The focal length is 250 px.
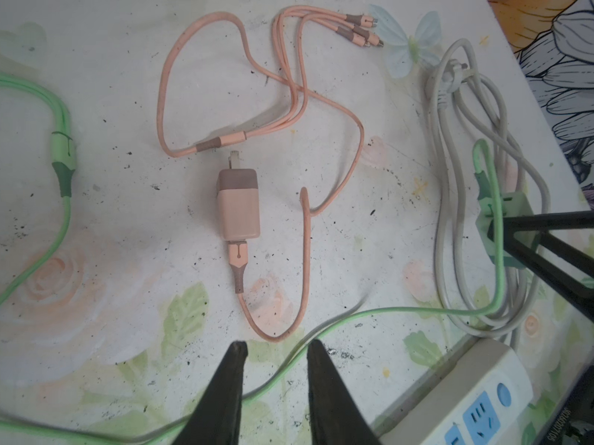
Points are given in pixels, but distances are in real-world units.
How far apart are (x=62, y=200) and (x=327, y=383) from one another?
20.2cm

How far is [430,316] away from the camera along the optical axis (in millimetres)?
266

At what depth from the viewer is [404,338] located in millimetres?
253

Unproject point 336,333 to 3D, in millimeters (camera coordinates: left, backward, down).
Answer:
(-33, -227, 91)

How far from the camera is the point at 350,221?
24.2 centimetres

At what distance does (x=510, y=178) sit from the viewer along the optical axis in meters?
0.326

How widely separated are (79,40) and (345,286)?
0.286m

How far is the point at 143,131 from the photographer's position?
7.27 inches

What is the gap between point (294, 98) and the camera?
0.763 feet

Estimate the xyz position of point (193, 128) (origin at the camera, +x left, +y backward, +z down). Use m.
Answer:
(0.086, -0.198, -0.073)

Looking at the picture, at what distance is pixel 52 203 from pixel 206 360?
152mm

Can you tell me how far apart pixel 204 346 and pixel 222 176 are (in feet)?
0.396

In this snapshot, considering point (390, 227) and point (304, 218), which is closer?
point (304, 218)

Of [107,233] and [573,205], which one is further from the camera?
[573,205]

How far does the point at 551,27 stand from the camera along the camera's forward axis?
37.9 cm

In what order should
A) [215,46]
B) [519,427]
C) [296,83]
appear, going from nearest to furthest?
[215,46]
[296,83]
[519,427]

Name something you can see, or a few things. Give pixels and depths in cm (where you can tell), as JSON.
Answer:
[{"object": "pink charger", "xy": [240, 208], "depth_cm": 16.6}, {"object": "green cable", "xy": [6, 292]}]

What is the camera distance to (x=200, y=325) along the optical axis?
18.7 cm
